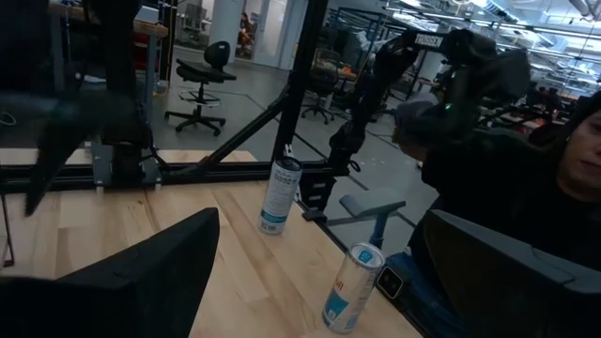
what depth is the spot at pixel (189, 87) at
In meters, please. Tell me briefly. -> 4.00 m from the camera.
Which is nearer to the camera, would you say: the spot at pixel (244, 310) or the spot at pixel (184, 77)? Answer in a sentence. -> The nearer one is the spot at pixel (244, 310).
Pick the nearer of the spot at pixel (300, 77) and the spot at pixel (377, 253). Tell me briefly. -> The spot at pixel (377, 253).
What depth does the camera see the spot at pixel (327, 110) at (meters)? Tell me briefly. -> Around 4.90 m.
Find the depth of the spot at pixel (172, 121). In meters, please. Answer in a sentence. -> The spot at pixel (172, 121) sits about 3.30 m away.
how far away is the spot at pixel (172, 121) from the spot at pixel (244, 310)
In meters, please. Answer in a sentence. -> The distance is about 3.24 m.
